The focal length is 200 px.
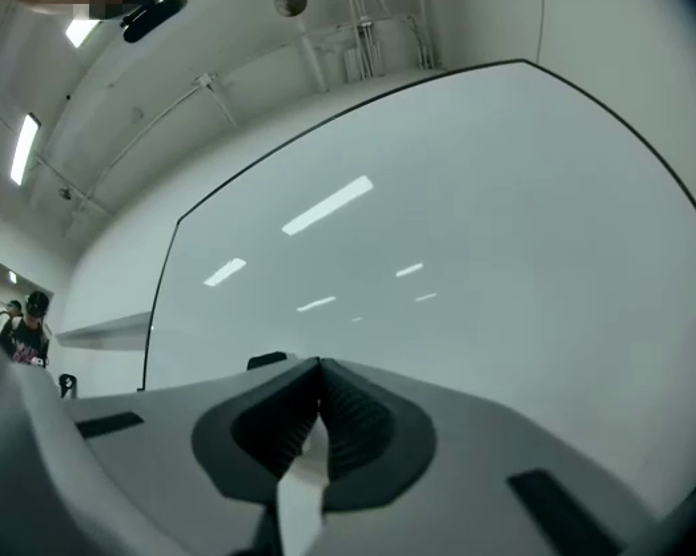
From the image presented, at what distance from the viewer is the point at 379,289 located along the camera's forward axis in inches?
8.55

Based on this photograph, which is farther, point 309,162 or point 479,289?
point 309,162

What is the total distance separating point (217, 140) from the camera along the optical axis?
4.177 ft

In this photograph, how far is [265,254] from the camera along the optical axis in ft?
0.998

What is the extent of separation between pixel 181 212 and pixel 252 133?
764mm

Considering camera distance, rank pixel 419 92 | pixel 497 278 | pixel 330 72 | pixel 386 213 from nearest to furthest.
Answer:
pixel 497 278 < pixel 386 213 < pixel 419 92 < pixel 330 72

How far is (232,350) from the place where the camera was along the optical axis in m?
0.264

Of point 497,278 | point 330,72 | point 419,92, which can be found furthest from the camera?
point 330,72

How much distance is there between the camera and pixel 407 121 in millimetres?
298

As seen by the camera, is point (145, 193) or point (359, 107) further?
point (145, 193)

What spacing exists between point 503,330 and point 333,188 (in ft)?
0.945

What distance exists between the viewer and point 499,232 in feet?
0.614

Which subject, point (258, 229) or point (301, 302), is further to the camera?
point (258, 229)

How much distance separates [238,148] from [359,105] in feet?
3.694

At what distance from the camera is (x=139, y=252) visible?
2.838 feet

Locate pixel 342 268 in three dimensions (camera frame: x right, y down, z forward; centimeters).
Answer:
(-0.6, -1.2, 24.3)

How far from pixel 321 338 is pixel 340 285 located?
6.5 cm

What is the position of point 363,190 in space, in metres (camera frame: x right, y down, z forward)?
(0.025, -0.126, 0.275)

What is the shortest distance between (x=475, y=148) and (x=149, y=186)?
2614mm

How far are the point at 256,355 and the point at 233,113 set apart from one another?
6.385 feet

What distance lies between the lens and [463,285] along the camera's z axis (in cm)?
18.6

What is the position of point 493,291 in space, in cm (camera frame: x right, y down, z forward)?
(13.8, 1.5, 17.4)

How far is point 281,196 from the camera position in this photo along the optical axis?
13.65 inches
